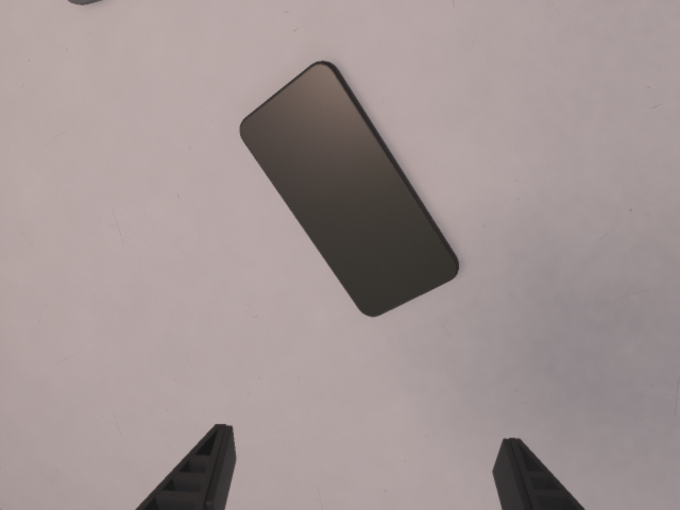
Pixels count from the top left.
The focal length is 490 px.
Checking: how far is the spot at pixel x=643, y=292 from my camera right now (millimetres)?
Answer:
Approx. 269 mm
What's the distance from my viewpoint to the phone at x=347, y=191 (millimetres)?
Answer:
Approx. 284 mm
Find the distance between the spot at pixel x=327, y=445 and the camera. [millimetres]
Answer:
Approx. 369 mm
